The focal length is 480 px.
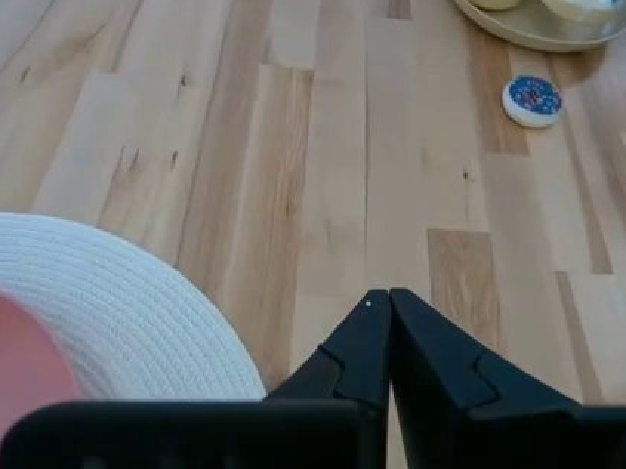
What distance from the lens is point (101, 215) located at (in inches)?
12.67

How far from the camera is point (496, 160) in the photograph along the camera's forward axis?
0.366 m

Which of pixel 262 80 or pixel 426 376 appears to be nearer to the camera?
pixel 426 376

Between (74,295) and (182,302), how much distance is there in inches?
2.45

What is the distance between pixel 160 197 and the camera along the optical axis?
33.2 cm

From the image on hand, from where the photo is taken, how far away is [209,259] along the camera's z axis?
310 millimetres

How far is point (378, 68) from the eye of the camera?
1.338 ft

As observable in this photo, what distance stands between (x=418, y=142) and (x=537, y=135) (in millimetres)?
105

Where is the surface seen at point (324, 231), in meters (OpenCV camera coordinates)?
(0.009, -0.002, 0.325)

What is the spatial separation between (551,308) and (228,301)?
20.9cm

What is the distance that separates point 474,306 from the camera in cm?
30.4

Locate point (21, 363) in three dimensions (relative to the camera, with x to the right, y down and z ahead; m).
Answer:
(-0.150, 0.066, 0.257)

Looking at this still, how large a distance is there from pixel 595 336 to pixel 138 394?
11.00 inches

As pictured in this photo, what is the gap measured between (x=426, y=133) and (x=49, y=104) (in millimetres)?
285

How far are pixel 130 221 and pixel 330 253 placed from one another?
132mm

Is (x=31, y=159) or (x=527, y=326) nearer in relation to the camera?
(x=527, y=326)

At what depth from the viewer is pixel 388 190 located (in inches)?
13.61

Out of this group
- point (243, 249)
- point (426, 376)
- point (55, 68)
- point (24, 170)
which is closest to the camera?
point (426, 376)

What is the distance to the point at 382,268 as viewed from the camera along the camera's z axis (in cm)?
31.3

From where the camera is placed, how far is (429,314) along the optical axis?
9.0 centimetres

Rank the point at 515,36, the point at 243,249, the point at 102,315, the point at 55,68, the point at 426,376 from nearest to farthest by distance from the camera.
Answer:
the point at 426,376 → the point at 102,315 → the point at 243,249 → the point at 55,68 → the point at 515,36

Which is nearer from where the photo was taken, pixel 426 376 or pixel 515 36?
pixel 426 376

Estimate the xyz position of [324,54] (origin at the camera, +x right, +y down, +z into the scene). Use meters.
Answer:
(0.011, -0.156, 0.413)
